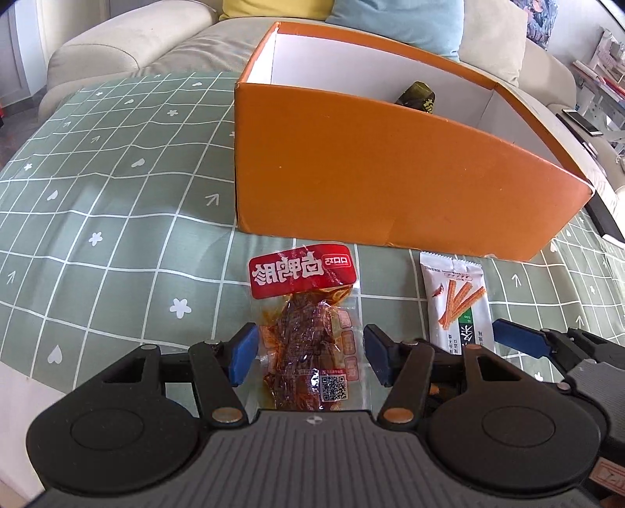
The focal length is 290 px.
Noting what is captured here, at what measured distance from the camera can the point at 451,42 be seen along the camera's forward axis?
65.7 centimetres

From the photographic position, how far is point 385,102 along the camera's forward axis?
125 mm

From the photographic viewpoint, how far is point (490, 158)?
146 mm

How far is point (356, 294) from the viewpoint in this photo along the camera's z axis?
0.649 feet

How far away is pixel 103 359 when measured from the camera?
140mm

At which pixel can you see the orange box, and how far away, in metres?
(391, 172), 0.161 metres

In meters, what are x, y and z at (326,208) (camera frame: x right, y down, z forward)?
(0.008, -0.034, 0.188)

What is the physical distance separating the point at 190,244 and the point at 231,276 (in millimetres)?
40

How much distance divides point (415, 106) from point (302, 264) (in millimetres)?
253

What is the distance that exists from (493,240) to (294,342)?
0.188 m

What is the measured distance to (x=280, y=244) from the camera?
210mm

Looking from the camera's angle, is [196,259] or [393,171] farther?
[196,259]

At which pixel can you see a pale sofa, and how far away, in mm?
(129, 43), 401 mm

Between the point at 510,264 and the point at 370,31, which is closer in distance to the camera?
the point at 510,264

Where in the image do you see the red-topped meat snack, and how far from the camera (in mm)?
[307, 332], 147 mm

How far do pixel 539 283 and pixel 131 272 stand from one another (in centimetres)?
36.8

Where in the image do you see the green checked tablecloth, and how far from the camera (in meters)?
[117, 242], 0.186 meters

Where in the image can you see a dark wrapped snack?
(417, 96)

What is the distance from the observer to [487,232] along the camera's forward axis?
8.14 inches

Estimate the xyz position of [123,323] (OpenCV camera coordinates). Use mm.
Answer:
(-122, 40, 156)

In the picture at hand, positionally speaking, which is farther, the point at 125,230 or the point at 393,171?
the point at 125,230

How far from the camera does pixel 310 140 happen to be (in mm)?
143
